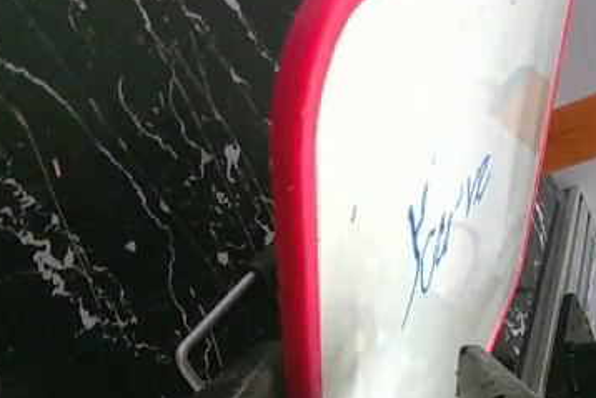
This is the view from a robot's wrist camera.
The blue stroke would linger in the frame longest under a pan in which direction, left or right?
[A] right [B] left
[A] right
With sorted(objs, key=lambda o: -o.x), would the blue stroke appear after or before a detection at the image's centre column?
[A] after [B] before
[B] before
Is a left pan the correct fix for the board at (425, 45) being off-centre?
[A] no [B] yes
[A] no
